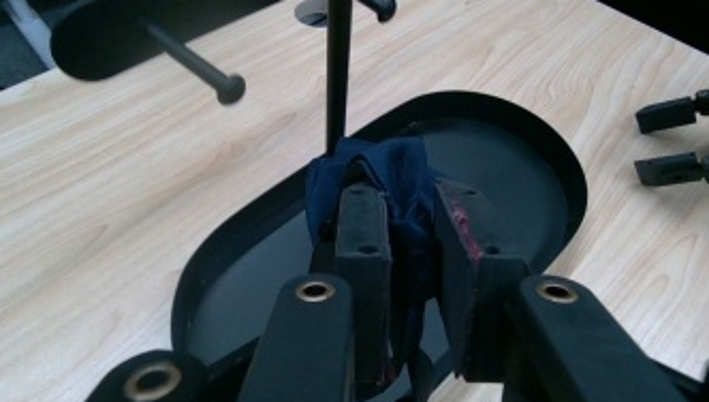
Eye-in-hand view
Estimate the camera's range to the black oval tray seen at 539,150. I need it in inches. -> Approximately 14.0in.
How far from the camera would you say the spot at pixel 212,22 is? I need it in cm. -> 15.3cm.
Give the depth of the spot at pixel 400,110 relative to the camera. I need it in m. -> 0.346m from the camera.
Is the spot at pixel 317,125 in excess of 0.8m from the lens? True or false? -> false
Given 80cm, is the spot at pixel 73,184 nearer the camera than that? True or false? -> true
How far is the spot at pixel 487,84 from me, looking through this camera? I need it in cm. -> 41.0cm from the camera.
